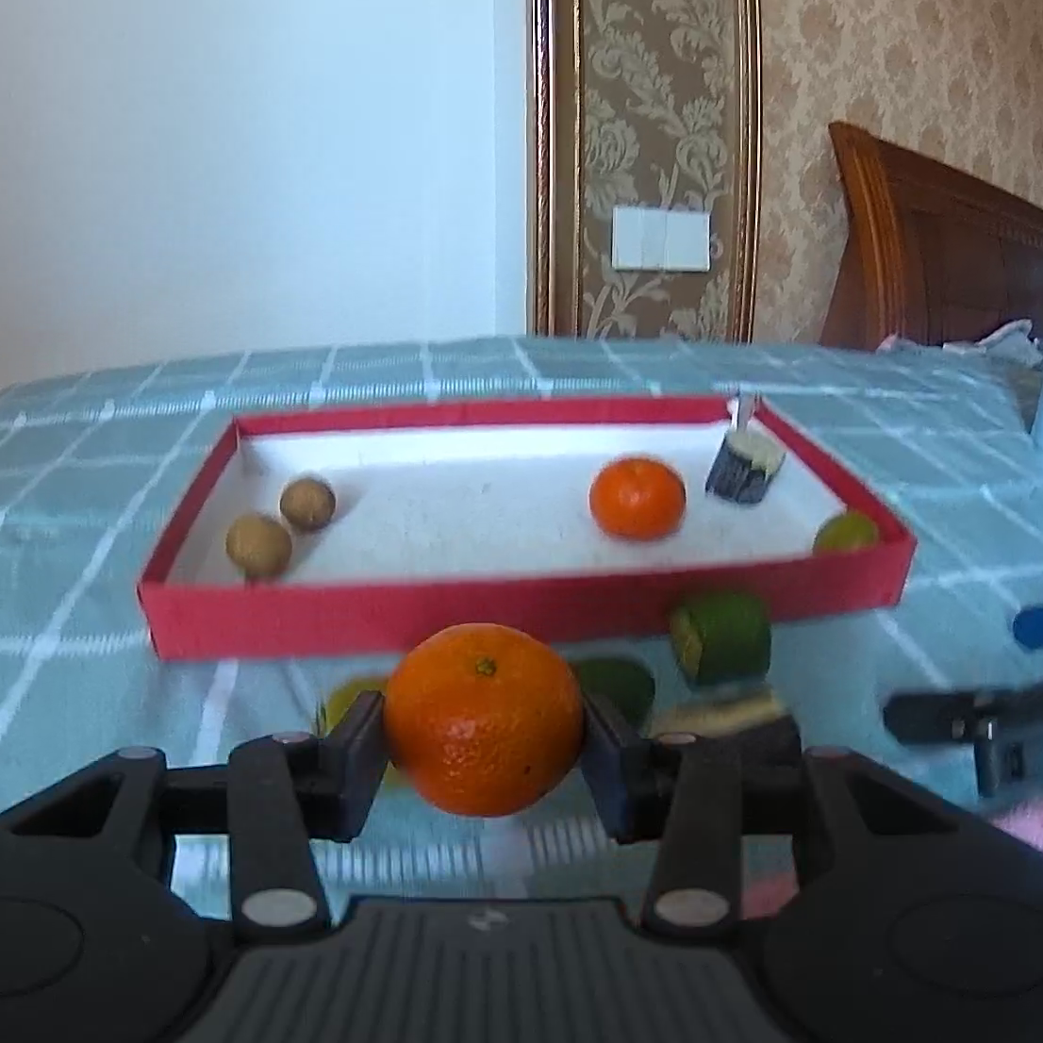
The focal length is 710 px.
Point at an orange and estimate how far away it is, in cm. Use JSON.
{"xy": [482, 706], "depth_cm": 13.3}
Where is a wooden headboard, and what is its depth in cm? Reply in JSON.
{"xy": [942, 259], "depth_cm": 112.5}
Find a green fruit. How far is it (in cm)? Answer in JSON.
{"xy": [848, 532], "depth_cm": 28.0}
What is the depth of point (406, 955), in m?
0.052
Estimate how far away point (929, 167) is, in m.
1.103
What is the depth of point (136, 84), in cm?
66.2
